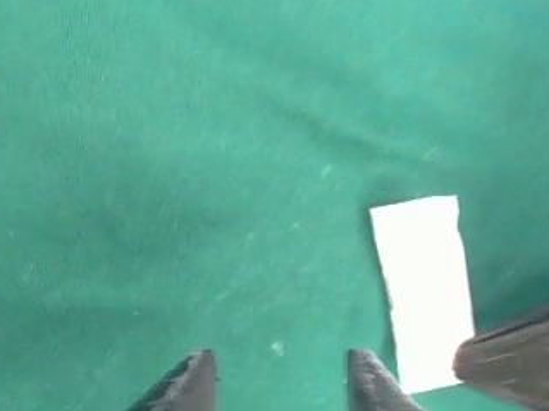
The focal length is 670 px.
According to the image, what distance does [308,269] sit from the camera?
0.229m

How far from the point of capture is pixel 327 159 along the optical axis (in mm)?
226

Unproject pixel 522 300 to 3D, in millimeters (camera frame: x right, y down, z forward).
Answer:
(105, 40, 274)

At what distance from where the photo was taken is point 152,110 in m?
0.200

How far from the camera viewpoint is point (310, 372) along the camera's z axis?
0.236 meters

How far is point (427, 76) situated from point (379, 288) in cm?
7.8

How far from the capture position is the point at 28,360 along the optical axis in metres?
0.195

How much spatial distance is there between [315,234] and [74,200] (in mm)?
79

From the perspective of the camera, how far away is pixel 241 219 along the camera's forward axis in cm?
21.6

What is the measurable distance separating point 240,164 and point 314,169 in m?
0.026

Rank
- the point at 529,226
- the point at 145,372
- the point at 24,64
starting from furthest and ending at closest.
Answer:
the point at 529,226 → the point at 145,372 → the point at 24,64

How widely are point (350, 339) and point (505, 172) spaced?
0.090 m

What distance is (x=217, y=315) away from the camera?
218 mm

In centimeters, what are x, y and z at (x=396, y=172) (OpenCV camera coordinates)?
(4.4, -1.1, 23.9)

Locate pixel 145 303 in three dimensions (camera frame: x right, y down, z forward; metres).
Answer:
(-0.039, 0.030, 0.207)

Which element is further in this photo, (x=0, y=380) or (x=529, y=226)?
(x=529, y=226)

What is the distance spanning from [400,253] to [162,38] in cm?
11.2

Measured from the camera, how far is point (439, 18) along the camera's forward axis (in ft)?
0.776

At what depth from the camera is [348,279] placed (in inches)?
9.33

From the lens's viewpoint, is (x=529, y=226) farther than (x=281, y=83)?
Yes

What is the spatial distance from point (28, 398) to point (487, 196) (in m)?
0.177

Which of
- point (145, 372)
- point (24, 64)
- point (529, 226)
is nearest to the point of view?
point (24, 64)
